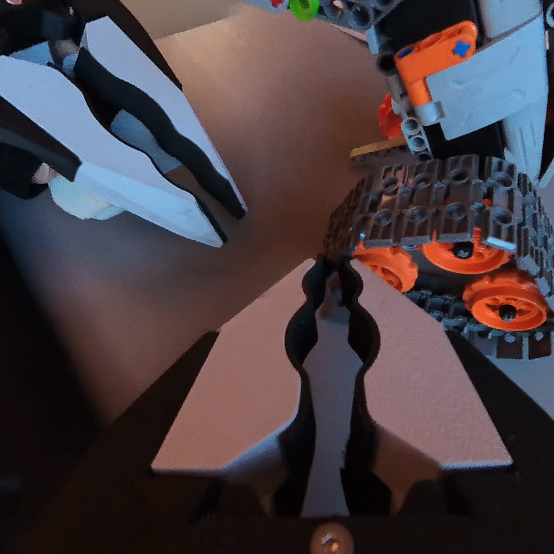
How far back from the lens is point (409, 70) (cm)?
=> Roughly 10.5 centimetres.
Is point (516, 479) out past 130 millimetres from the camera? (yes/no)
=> No.
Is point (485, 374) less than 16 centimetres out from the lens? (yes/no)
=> Yes.
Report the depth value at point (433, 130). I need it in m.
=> Roughly 0.129 metres.
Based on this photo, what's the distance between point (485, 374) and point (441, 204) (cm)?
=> Roughly 5.9 centimetres.
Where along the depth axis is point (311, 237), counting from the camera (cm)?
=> Roughly 20.8 centimetres.
